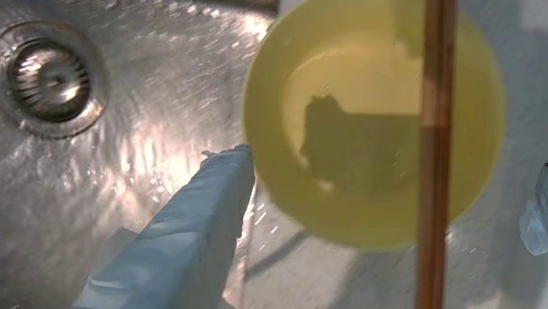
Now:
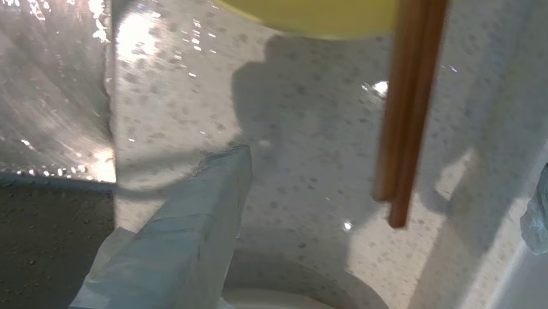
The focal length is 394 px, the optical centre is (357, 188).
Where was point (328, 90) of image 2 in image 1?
[381, 270]
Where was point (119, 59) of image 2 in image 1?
[249, 258]
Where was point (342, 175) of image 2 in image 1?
out of view
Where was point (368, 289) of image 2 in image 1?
out of view
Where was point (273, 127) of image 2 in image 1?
[344, 297]
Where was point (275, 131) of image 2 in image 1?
[346, 300]
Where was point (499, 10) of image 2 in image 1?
[496, 209]
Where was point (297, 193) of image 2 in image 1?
out of view
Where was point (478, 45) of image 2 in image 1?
[485, 233]
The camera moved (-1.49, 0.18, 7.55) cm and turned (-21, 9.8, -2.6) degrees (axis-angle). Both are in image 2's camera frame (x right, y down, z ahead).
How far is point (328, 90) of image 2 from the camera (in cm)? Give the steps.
In image 1: (381, 270)
Lens distortion: small
Without the rotation = (381, 270) rotated by (21, -9.8, 2.6) degrees = (312, 123)
Disparity in y = 123 - 90 = 33 px
Pixels from centre = 123 - 188 = -65 px
Depth = (focal length * move down - pixels from centre * move ahead) / disparity = (394 * 0.18 - (-65) * 7.55) / 33 = (70.92 - (-490.75)) / 33 = 561.67 / 33 = 17.0 cm
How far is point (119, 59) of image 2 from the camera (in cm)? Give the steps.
In image 1: (249, 258)
Lens distortion: small
Without the rotation = (249, 258) rotated by (21, -9.8, 2.6) degrees = (171, 104)
Disparity in x = 171 - 119 = 52 px
Pixels from centre = 171 - 357 = -186 px
Depth = (focal length * move right - pixels from centre * move ahead) / disparity = (394 * (-1.49) - (-186) * 7.55) / 52 = (-587.06 - (-1404.3)) / 52 = 817.24 / 52 = 15.7 cm
